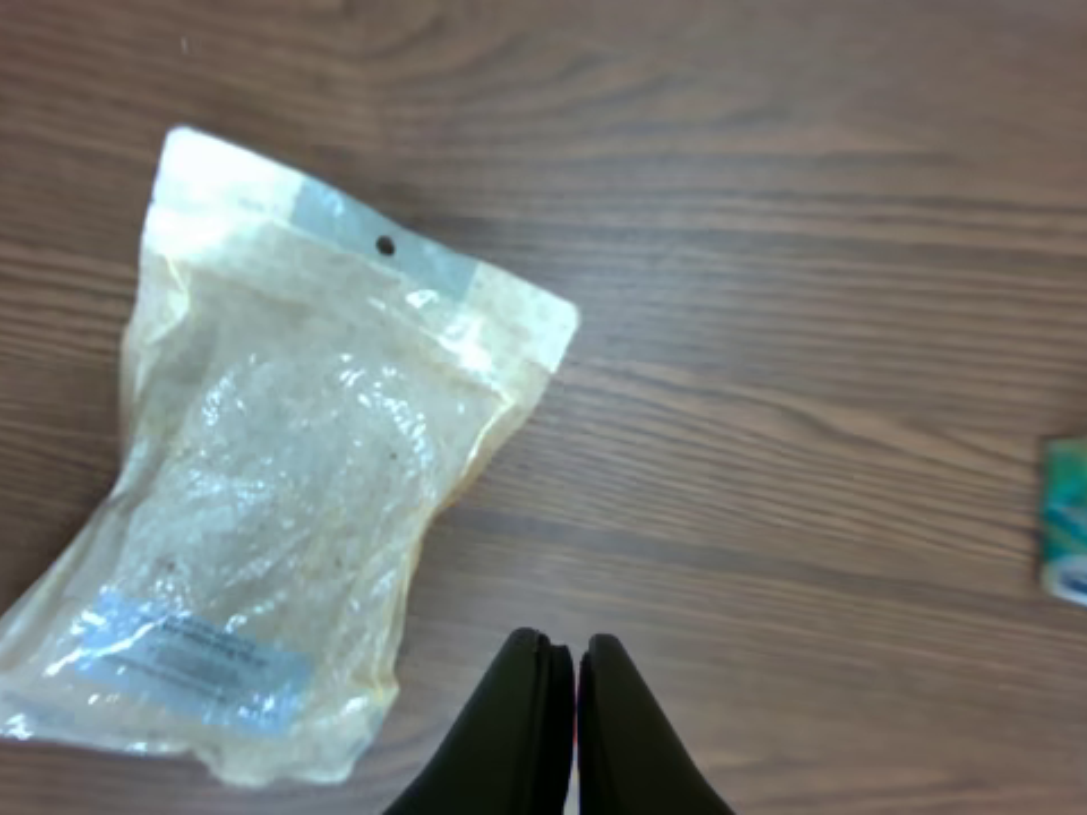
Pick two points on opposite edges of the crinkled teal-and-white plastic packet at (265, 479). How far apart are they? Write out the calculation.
True size ≈ 21.1 cm
Opposite edges: (147, 752), (379, 216)
Size in pixels = √((379 − 147)² + (752 − 216)²) = 584 px
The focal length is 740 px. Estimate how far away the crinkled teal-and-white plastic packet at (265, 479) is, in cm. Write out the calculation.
Distance = focal length × true size ÷ size in pixels = 740 × 21.1 ÷ 584 = 26.7 cm
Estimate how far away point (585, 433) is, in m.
0.311
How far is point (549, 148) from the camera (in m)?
0.298
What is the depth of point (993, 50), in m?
0.323
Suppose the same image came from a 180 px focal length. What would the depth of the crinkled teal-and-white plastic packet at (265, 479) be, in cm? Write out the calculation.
Distance = focal length × true size ÷ size in pixels = 180 × 21.1 ÷ 584 = 6.5 cm
